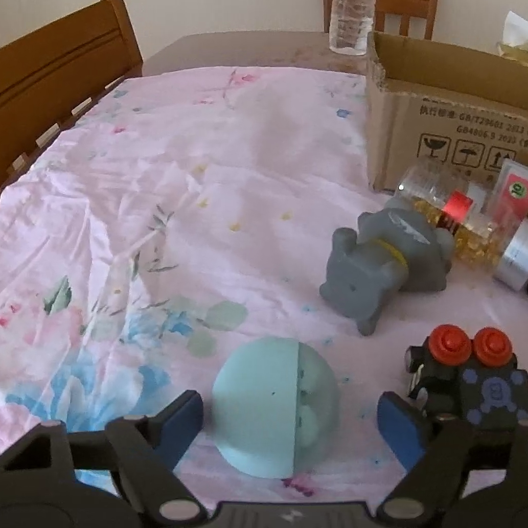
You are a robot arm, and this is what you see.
width (the smooth mint dome near (277, 407)) (mm)	50
the smooth mint dome near (277, 407) distance to camera (mm)	138
the flowered pink cloth near (102, 230) camera depth (mm)	222
